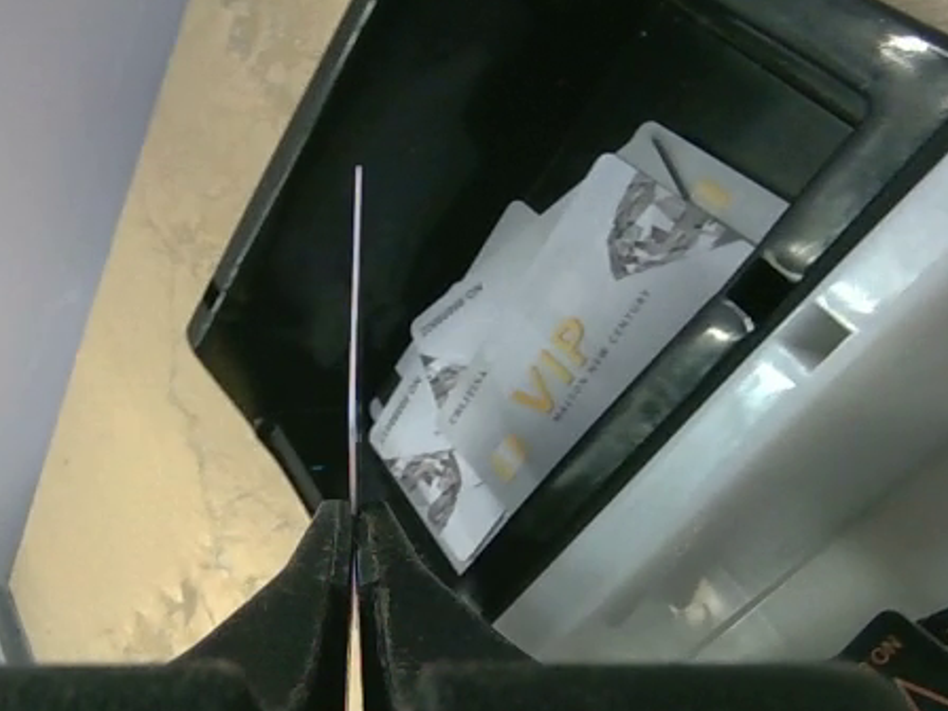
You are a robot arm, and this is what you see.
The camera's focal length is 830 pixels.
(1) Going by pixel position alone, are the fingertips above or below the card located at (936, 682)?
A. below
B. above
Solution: B
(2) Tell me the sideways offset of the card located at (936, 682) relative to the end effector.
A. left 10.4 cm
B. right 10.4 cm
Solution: B
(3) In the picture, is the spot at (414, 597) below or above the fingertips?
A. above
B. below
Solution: B
